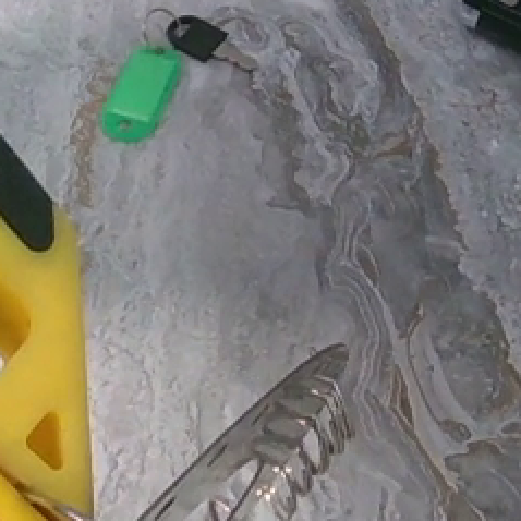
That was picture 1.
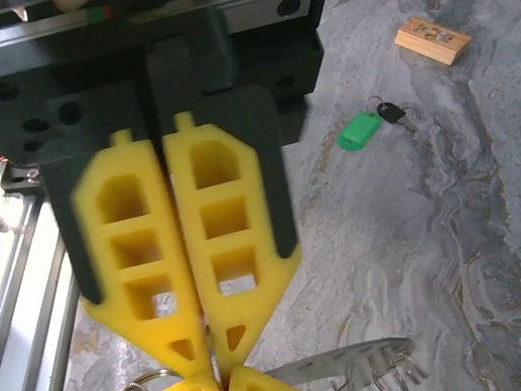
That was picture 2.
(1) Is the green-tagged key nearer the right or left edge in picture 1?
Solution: Left
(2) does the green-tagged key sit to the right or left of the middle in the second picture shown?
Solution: Right
